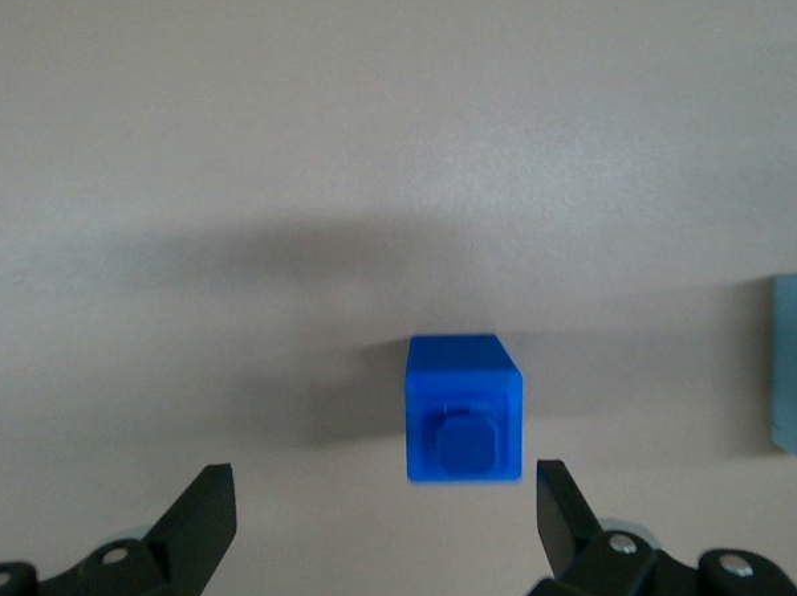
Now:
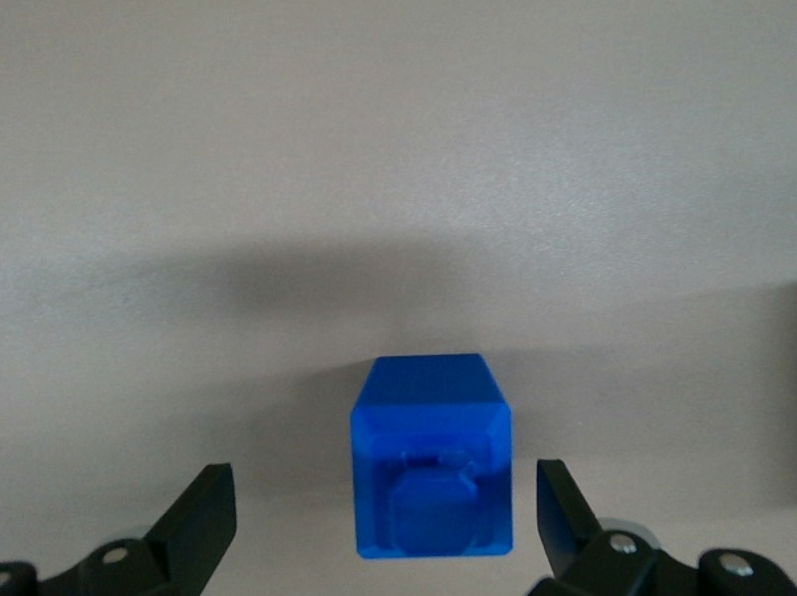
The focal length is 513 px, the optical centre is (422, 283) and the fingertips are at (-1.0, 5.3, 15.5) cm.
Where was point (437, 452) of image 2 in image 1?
[469, 405]
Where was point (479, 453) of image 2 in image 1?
[499, 408]
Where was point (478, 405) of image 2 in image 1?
[498, 374]
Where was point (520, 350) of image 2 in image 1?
[528, 331]
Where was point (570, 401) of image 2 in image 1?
[567, 373]
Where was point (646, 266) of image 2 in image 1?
[630, 266]
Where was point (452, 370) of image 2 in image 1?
[475, 346]
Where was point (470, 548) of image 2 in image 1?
[493, 471]
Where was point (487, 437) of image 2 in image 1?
[505, 396]
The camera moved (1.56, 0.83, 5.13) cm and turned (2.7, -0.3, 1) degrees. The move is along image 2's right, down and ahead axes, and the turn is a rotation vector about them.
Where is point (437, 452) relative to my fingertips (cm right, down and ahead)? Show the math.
In image 1: (469, 405)
Lens distortion: small
With the camera's turn undone = (469, 405) rotated by (-2.7, 0.3, -1) degrees = (475, 430)
Disparity in x = 475 - 437 = 38 px
Pixels from centre = 475 - 422 = 53 px
Depth = (focal length · move right - pixels from centre · move ahead) / disparity = (513 · 1.56 - 53 · 5.13) / 38 = (800.28 - 271.89) / 38 = 528.39 / 38 = 13.9 cm
Right of the camera = (x - centre x) · depth / focal length = (437 - 422) · 13.9 / 513 = 0.4 cm
Down from the camera = (y - centre y) · depth / focal length = (452 - 283) · 13.9 / 513 = 4.6 cm
Offset = (right, down, depth) - fingertips = (0.4, 4.6, 13.9) - (-1.0, 5.3, 15.5) = (1.4, -0.7, -1.6) cm
Between the fingers? yes
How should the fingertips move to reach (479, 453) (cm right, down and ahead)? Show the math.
In image 1: (499, 408)
Lens distortion: small
With the camera's turn undone = (499, 408) rotated by (-2.7, 0.3, -1) degrees = (505, 433)
Disparity in x = 505 - 479 = 26 px
Pixels from centre = 505 - 422 = 83 px
Depth = (focal length · move right - pixels from centre · move ahead) / disparity = (513 · 1.56 - 83 · 5.13) / 26 = (800.28 - 425.79) / 26 = 374.49 / 26 = 14.4 cm
Right of the camera = (x - centre x) · depth / focal length = (479 - 422) · 14.4 / 513 = 1.6 cm
Down from the camera = (y - centre y) · depth / focal length = (453 - 283) · 14.4 / 513 = 4.8 cm
Offset = (right, down, depth) - fingertips = (1.6, 4.8, 14.4) - (-1.0, 5.3, 15.5) = (2.6, -0.5, -1.1) cm
Between the fingers? maybe
